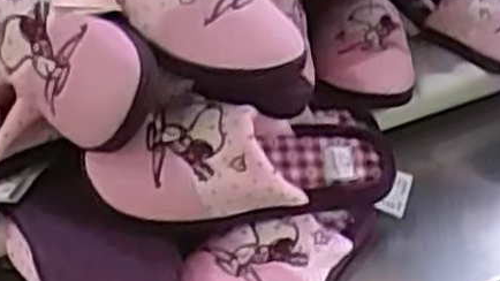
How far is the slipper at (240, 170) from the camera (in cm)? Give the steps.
Edge pixels: (84, 168), (392, 154)
Actual size across the line of sight ≈ 24.2 cm
Size in pixels = √((392 − 84)² + (168 − 154)²) = 308 px
Focal length ≈ 890 px
Distance from the camera = focal length × actual size ÷ size in pixels = 890 × 24.2 ÷ 308 = 69.9 cm
